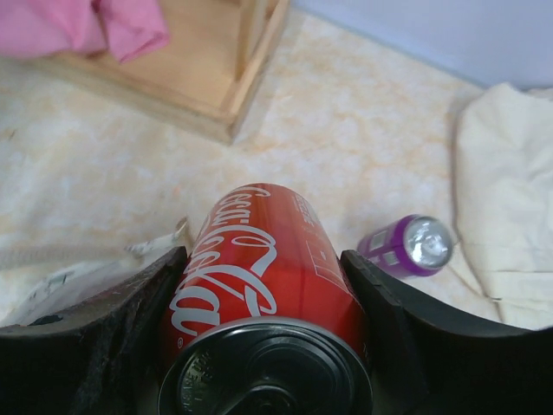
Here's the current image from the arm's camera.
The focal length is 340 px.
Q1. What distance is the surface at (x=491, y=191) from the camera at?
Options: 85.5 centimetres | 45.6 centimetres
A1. 45.6 centimetres

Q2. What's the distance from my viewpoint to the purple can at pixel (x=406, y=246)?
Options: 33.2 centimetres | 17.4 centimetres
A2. 33.2 centimetres

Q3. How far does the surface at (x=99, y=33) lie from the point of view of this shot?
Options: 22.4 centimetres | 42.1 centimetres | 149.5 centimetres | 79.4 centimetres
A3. 42.1 centimetres

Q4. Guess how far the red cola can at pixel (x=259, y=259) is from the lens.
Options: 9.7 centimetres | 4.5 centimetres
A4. 9.7 centimetres

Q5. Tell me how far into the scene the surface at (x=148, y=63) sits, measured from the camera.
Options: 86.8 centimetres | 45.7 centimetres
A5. 45.7 centimetres

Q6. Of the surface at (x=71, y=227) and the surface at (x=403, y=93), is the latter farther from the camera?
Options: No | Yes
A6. Yes

